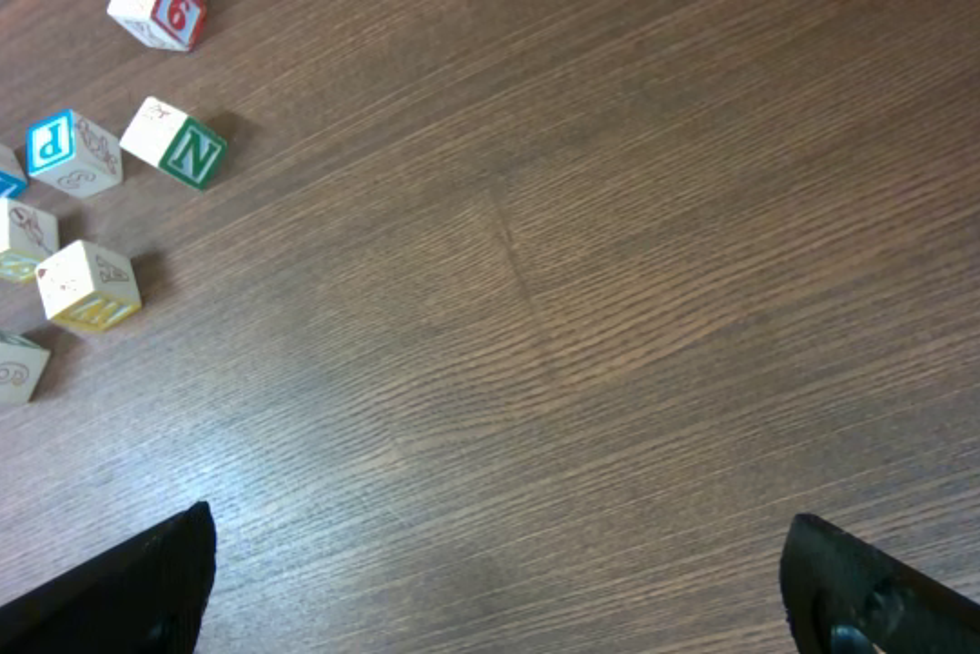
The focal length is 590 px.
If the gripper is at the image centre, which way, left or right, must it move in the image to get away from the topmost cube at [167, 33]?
right

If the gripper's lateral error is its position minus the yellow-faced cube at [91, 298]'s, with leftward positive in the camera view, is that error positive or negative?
negative

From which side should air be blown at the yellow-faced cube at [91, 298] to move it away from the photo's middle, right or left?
right

